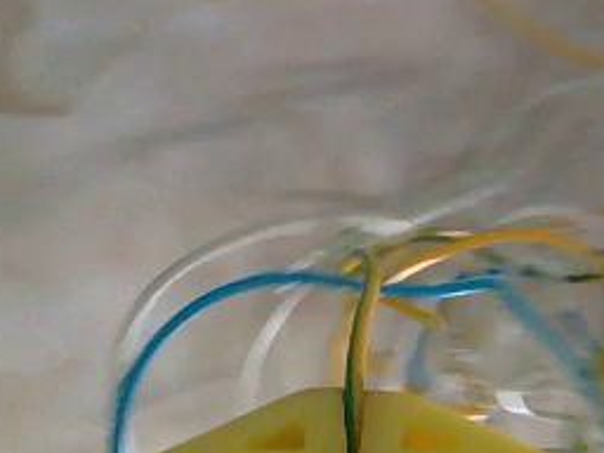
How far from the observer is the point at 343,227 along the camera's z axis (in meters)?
0.184

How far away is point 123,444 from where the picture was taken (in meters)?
0.161

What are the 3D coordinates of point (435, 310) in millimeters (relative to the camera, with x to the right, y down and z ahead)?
(28, 17, 197)

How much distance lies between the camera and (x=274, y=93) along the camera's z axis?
6.76 inches

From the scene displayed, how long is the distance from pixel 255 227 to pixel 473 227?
0.185ft

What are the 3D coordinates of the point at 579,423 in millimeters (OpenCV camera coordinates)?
(65, 45, 221)

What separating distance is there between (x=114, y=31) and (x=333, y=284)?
0.064m

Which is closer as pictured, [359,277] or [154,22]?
[154,22]

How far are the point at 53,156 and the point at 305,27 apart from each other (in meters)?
0.055

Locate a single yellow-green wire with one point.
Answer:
(357,343)

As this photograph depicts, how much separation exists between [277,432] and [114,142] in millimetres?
82

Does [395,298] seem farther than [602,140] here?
No

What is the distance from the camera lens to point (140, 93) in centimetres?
15.6

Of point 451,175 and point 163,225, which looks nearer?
point 163,225

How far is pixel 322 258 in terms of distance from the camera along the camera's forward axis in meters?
0.181

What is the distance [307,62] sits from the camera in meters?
0.176

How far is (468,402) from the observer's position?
0.673 feet

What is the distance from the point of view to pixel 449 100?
0.649 feet
